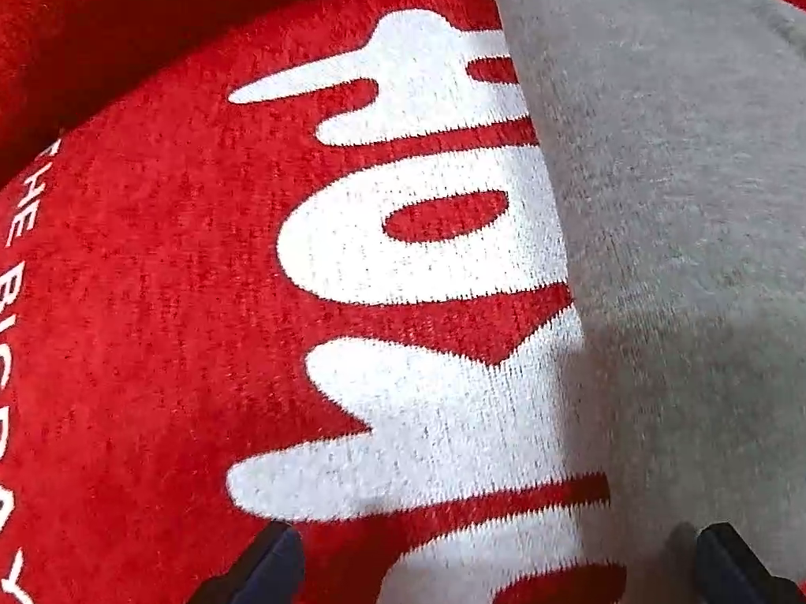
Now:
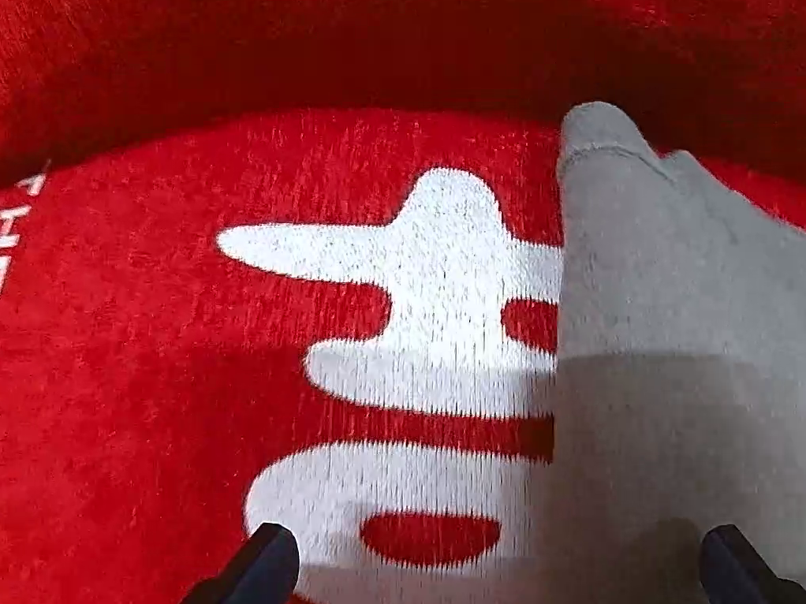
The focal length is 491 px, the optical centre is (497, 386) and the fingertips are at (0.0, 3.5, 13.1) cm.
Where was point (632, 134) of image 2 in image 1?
out of view
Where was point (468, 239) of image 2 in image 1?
[427, 41]
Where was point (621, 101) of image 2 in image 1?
out of view
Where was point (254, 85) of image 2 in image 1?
out of view
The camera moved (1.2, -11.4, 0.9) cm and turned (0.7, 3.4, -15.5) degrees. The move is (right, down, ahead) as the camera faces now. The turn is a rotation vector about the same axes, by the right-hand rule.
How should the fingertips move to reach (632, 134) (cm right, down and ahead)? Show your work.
In image 1: out of view, so can't triangulate
Depth by eye ≈ 16.1 cm
Right of the camera ≈ 5.0 cm
Down from the camera ≈ -9.4 cm
Offset = (right, down, depth) - fingertips = (5.0, -9.4, 16.1) - (0.0, 3.5, 13.1) = (5.0, -12.9, 3.0) cm
Between the fingers? no
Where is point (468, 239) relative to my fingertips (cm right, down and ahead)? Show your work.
In image 1: (427, 41)
Lens distortion: too large to triangulate
Depth by eye ≈ 18.5 cm
Right of the camera ≈ -1.2 cm
Down from the camera ≈ -5.7 cm
Offset = (right, down, depth) - fingertips = (-1.2, -5.7, 18.5) - (0.0, 3.5, 13.1) = (-1.2, -9.2, 5.4) cm
Between the fingers? no
